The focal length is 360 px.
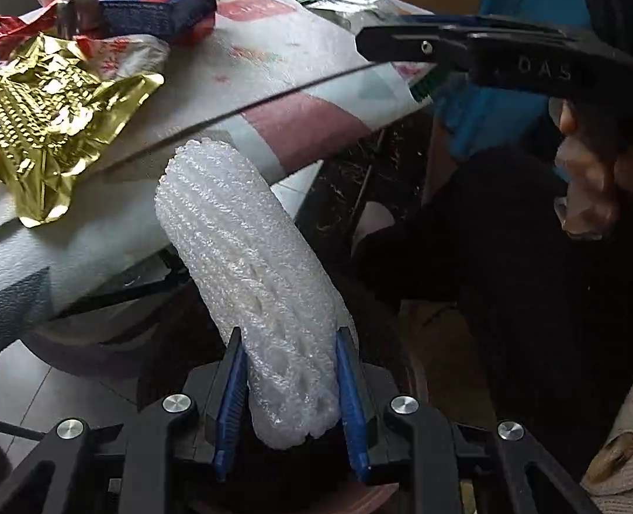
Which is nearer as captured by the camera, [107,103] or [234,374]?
[234,374]

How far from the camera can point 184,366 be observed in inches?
12.36

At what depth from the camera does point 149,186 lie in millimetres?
188

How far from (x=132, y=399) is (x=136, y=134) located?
0.524 meters

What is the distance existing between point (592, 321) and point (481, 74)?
0.222 metres

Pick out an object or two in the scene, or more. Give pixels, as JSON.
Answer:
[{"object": "white foam net sleeve", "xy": [251, 282]}]

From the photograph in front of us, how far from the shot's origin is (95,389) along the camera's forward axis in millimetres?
536

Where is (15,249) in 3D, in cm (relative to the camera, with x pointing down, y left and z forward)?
(-0.3, 16.5, 14.7)

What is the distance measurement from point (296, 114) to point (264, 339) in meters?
0.186

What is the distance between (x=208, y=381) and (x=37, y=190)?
0.505 ft

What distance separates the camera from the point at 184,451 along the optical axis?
6.5 centimetres

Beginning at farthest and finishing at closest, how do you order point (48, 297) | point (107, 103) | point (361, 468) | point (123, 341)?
point (123, 341)
point (107, 103)
point (48, 297)
point (361, 468)

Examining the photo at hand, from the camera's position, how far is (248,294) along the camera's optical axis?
11.5cm

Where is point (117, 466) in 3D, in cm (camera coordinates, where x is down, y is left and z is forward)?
(4.8, 4.3, 6.1)

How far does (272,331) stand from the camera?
10.9 cm

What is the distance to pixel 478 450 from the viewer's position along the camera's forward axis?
0.068 m

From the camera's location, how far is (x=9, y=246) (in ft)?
0.482

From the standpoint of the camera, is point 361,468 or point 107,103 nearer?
point 361,468
